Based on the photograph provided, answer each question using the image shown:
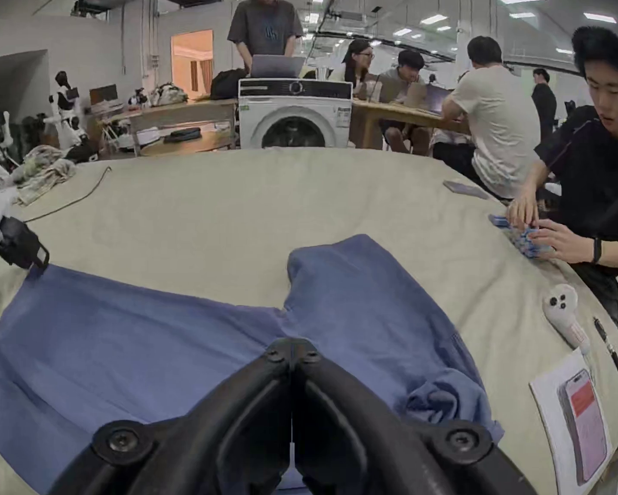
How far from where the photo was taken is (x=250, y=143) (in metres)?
1.214

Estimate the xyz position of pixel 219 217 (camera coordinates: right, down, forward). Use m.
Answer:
(-0.164, -0.055, 0.427)

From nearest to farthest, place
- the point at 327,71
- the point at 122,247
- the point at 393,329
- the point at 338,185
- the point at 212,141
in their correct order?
1. the point at 393,329
2. the point at 122,247
3. the point at 338,185
4. the point at 327,71
5. the point at 212,141

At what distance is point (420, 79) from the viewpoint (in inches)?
63.46

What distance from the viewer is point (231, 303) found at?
27.5 cm

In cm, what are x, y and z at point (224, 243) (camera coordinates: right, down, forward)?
(-13.1, -0.6, 36.5)

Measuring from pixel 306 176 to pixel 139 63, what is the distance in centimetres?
612.2

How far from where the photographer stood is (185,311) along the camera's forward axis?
0.836 ft

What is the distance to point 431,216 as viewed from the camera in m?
0.486

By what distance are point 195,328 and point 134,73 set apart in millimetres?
6450

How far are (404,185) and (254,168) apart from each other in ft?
1.385

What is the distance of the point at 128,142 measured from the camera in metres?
2.824

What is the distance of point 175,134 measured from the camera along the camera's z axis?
1637mm

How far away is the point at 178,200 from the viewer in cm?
47.8

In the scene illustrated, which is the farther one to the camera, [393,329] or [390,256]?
[390,256]

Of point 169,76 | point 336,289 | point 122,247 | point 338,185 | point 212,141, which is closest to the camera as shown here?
point 336,289

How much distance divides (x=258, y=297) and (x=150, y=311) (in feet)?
0.441

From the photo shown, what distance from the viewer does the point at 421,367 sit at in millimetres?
211

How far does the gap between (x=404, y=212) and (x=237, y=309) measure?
38.8 centimetres

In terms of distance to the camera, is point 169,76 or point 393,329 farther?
point 169,76

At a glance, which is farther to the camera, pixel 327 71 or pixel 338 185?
pixel 327 71

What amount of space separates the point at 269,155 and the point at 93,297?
66.7 cm

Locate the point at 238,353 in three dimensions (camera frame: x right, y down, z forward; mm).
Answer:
(-68, 107, 224)
